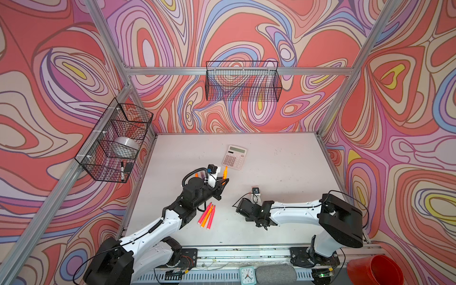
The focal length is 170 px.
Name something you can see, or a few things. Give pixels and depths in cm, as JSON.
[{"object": "orange pen in bundle", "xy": [209, 211], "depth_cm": 86.9}, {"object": "red bucket", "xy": [358, 270], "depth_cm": 71.3}, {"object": "aluminium base rail", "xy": [222, 265], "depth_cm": 73.5}, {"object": "silver tape roll", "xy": [123, 147], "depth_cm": 70.9}]
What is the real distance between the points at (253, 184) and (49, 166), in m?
0.829
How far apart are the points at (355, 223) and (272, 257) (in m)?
0.432
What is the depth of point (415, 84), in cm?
63.0
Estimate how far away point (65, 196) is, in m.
0.556
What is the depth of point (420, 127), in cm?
61.7
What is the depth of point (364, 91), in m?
0.880
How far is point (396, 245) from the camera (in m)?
0.704
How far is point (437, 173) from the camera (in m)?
0.556
